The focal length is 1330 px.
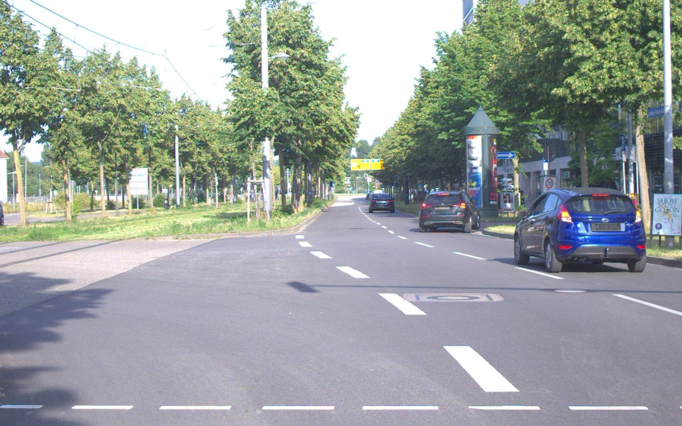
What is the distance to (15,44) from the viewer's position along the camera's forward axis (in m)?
57.6

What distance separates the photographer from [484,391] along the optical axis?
32.5 ft

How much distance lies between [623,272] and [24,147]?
40.7 metres

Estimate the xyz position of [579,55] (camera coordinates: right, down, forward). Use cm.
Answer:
(691, -454, 3859)

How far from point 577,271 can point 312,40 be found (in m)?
38.1

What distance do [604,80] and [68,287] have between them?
71.0 ft

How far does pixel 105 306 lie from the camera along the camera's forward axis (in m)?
16.6

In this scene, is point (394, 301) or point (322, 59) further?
point (322, 59)

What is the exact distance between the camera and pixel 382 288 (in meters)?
19.2

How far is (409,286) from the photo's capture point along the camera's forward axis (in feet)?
64.3

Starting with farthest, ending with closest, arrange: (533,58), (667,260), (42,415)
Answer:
(533,58) → (667,260) → (42,415)

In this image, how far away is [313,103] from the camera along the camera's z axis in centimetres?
5956

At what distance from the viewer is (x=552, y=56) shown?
4035cm

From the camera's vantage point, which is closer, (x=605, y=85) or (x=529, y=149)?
(x=605, y=85)

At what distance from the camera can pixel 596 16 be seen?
3660cm

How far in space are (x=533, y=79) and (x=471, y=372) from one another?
3809 centimetres

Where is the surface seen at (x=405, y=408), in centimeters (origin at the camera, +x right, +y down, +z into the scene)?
(44, 134, 917)

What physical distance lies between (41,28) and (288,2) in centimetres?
1117

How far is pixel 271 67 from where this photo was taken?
5947 cm

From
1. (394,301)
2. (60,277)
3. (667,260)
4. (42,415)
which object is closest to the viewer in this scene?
(42,415)

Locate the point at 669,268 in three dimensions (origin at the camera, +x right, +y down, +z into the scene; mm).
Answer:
(5850, 981, 23768)

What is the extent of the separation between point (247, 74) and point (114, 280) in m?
37.9

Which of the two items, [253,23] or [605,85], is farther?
[253,23]
